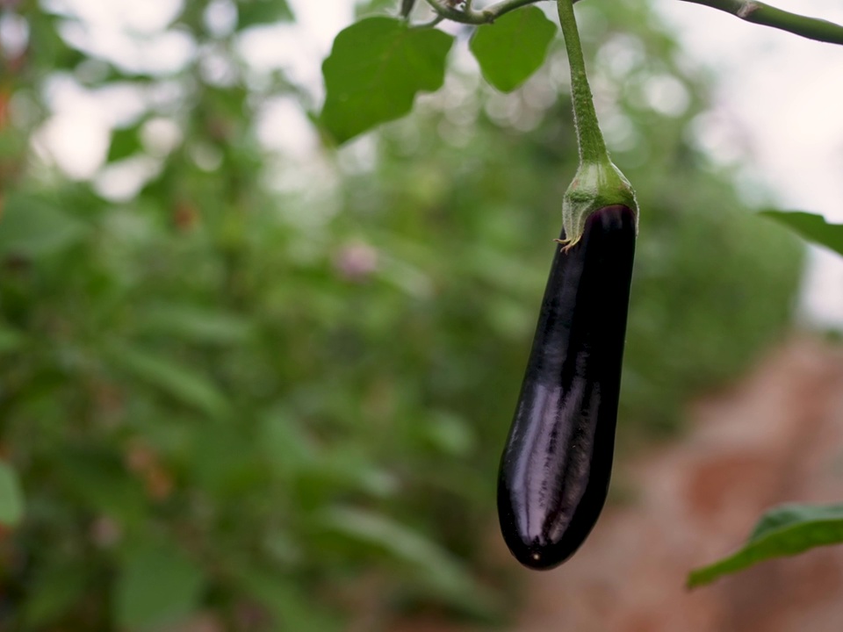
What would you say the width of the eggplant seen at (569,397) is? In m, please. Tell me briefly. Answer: About 0.041 m, judging by the image.
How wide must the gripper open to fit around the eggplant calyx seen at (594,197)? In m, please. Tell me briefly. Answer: I'd say 0.034 m.
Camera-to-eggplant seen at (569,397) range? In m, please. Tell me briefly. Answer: The eggplant seen at (569,397) sits about 0.583 m away.
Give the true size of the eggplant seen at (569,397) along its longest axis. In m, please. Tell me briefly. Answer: 0.161 m.
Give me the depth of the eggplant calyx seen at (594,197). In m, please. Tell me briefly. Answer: I'd say 0.589 m.
